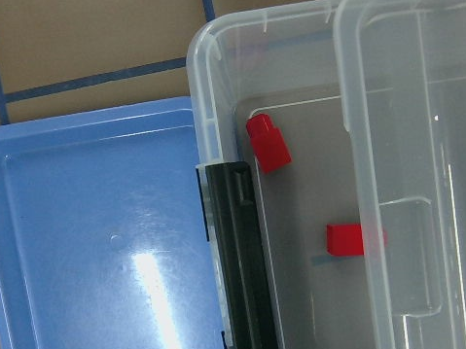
From the viewpoint of this photo, the red block is 450 mm away.
Measured along its longest side, the red block is about 59 mm.
The real width of the red block is roughly 32 mm.
